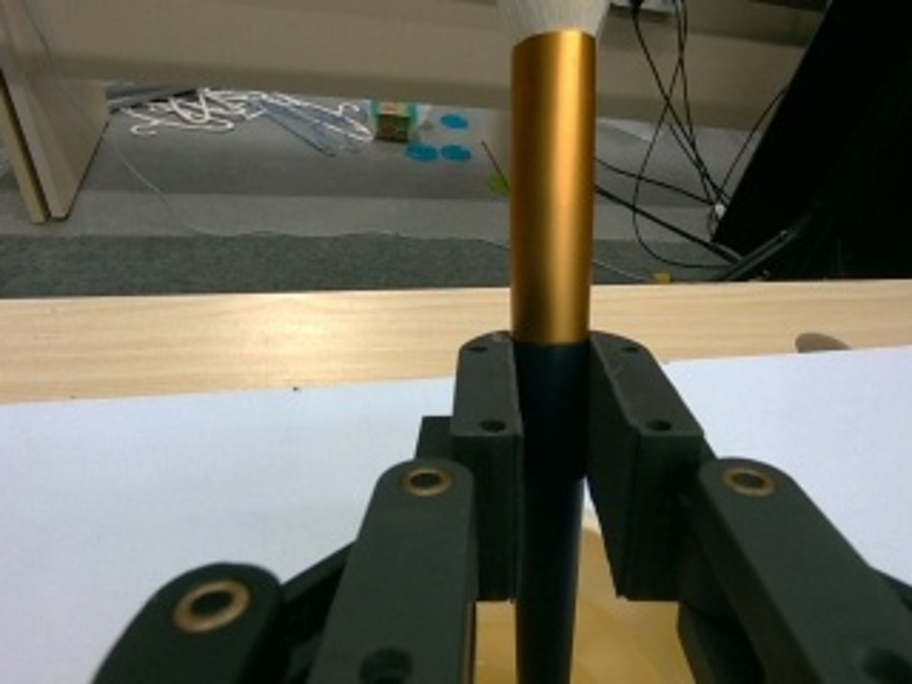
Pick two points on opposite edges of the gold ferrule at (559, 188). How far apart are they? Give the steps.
True size ≈ 1.1 cm
Edge pixels: (511, 188), (591, 188)
Apparent size = 591 - 511 = 80 px
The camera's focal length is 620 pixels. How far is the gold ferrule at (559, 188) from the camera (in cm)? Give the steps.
Depth = focal length × true size / apparent size = 620 × 1.1 / 80 = 8.5 cm
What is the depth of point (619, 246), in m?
1.757
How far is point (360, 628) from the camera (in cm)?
4.7
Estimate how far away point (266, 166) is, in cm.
178.5
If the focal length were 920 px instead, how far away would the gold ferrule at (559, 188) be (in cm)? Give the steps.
Depth = focal length × true size / apparent size = 920 × 1.1 / 80 = 12.7 cm
